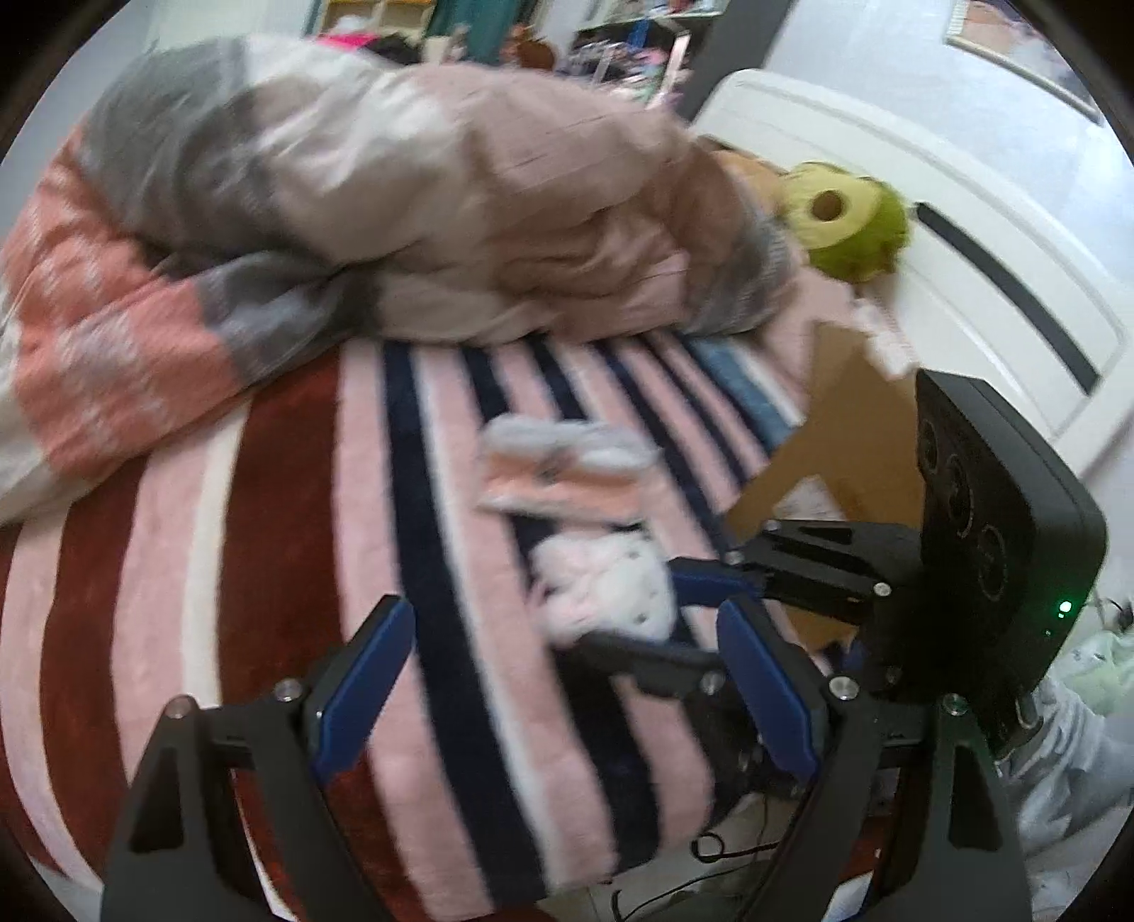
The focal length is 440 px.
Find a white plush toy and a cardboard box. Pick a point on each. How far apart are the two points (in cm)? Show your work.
White plush toy: at (612, 581), depth ≈ 14.3 cm
Cardboard box: at (852, 459), depth ≈ 22.5 cm
Difference in the image plane ≈ 16.7 cm
Depth difference = 22.5 - 14.3 = 8.2 cm
Straight-line distance = √(difference in the image plane² + depth difference²) = √(16.7² + 8.2²) = 18.6 cm
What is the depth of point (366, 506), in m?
0.237
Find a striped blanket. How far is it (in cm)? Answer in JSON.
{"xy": [514, 776], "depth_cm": 17.2}
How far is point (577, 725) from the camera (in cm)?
20.0
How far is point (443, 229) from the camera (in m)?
0.277
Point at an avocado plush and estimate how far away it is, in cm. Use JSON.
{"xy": [852, 225], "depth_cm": 55.2}
